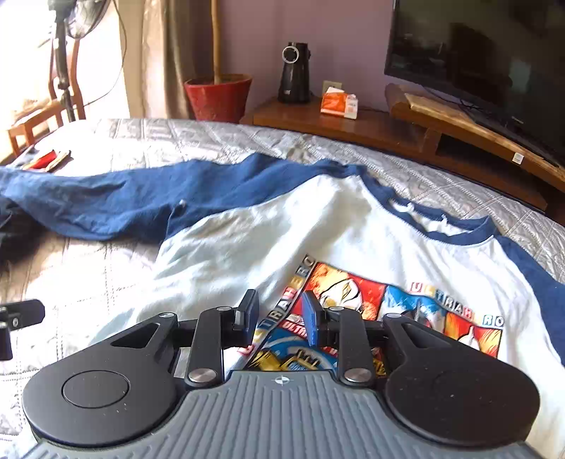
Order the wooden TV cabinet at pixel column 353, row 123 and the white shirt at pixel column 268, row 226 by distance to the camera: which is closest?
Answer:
The white shirt
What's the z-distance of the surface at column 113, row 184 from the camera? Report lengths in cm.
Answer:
25.9 centimetres
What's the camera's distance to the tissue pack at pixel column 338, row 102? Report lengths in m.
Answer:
0.831 metres
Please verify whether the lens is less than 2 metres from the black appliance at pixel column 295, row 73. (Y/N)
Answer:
Y
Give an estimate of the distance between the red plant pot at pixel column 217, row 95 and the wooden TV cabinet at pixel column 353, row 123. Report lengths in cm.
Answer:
47.5 centimetres
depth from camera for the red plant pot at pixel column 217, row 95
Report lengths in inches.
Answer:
31.4 inches
